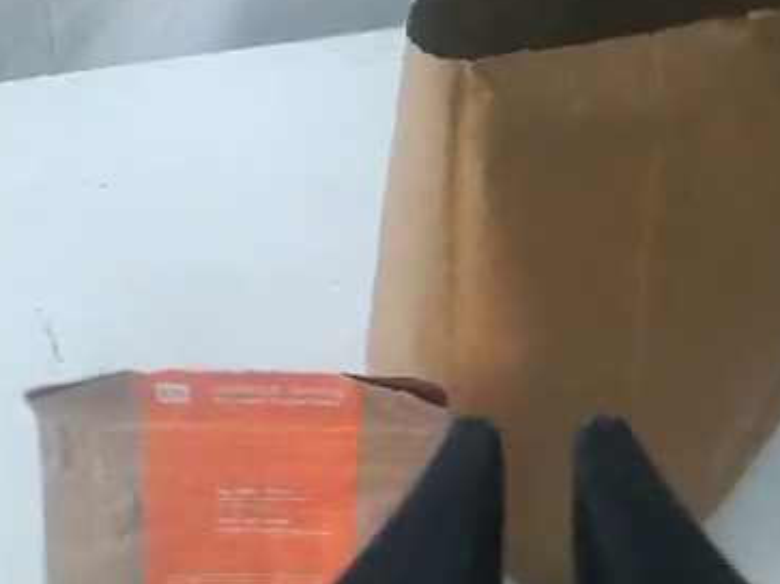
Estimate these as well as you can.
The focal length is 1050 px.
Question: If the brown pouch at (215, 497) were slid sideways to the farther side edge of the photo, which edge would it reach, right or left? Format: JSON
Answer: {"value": "right"}

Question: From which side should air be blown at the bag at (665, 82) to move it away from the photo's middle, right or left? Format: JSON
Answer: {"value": "left"}

